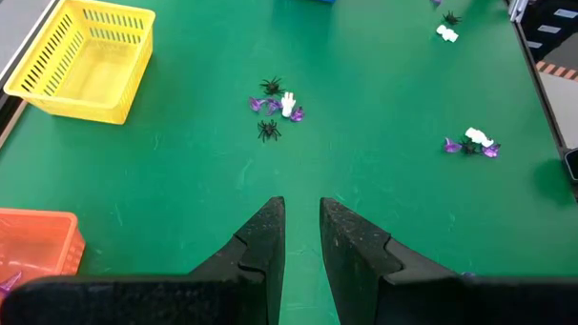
(1) From the camera's perspective, should a hand pushing the tiny purple trinket at <451, 147> sideways toward the gripper start on its left or right side? Answer in JSON.
Solution: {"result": "right"}
(2) Which of the image's two halves, left or right, should you print if you want the tiny purple trinket at <451, 147> in the print? Answer in JSON.
Solution: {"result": "right"}
(3) Which vertical edge of the frame is not the closest one to the orange basket at <28, 242>, right or left? Answer in JSON.
Solution: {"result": "right"}
